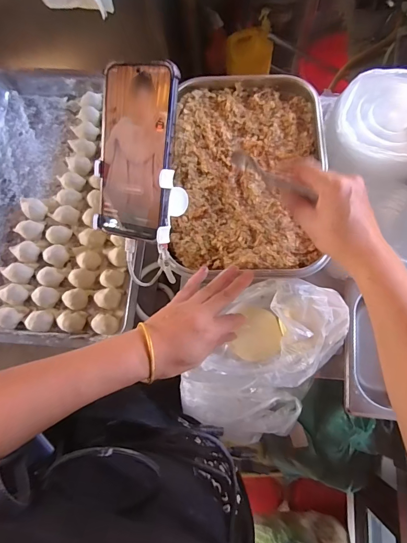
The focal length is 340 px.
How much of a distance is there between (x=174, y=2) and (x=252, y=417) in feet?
4.226

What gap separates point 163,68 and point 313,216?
195 mm

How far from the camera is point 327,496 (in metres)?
0.816

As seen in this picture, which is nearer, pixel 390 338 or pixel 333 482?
pixel 390 338

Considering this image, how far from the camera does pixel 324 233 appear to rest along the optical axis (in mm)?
328

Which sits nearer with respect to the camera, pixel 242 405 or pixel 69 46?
pixel 242 405

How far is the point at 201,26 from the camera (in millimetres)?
1427

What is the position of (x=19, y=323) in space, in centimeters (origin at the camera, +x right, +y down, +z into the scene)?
(-27.9, 7.9, 53.4)

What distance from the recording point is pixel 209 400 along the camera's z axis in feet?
2.135

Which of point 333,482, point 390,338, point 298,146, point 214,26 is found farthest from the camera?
point 214,26

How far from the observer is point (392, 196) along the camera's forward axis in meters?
0.493

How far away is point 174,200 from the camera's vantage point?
386mm

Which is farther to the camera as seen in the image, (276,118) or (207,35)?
(207,35)

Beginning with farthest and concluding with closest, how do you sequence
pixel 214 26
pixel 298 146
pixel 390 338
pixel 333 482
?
pixel 214 26 > pixel 333 482 > pixel 298 146 > pixel 390 338

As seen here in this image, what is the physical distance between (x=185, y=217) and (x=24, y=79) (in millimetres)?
496

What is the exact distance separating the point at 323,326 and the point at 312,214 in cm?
14.7

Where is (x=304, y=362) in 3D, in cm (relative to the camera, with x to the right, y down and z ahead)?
(13.2, 11.9, 43.5)

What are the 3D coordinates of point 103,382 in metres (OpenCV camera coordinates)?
(-0.090, 0.101, 0.312)

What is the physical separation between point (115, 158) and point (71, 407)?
9.30 inches

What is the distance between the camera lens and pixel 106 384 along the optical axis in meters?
0.314

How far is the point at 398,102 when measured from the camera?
46.3cm

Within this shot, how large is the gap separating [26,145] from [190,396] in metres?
0.563

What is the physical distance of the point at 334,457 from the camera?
0.610 m
